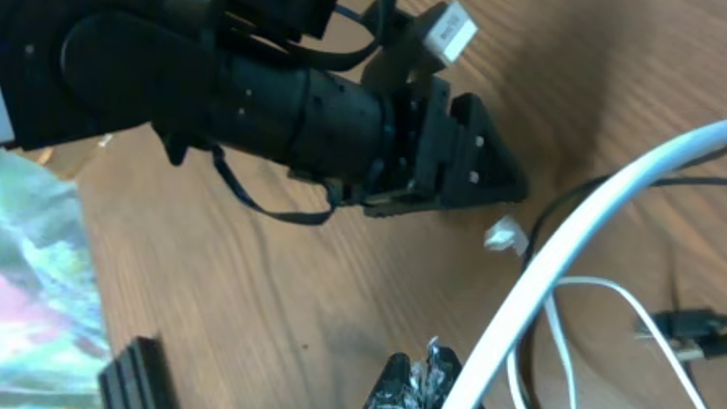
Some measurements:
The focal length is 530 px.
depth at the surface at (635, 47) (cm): 36.2
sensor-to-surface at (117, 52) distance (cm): 19.2
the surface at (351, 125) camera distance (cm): 27.0
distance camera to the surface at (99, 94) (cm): 19.2
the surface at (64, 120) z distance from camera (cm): 19.1
